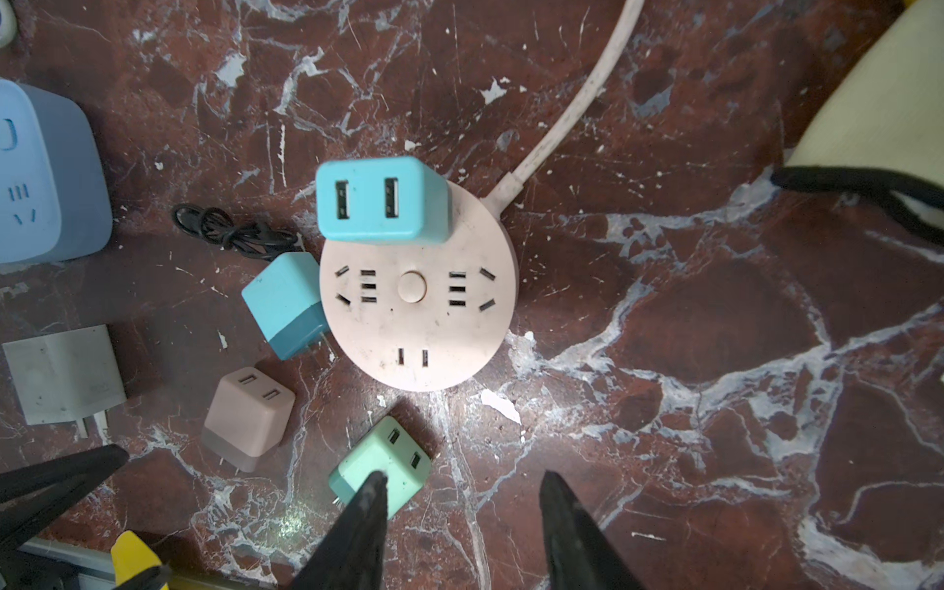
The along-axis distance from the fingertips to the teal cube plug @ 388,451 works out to 7 centimeters.
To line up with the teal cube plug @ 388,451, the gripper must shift left.
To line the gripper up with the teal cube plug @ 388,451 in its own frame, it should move 4 centimeters to the left and 7 centimeters down.
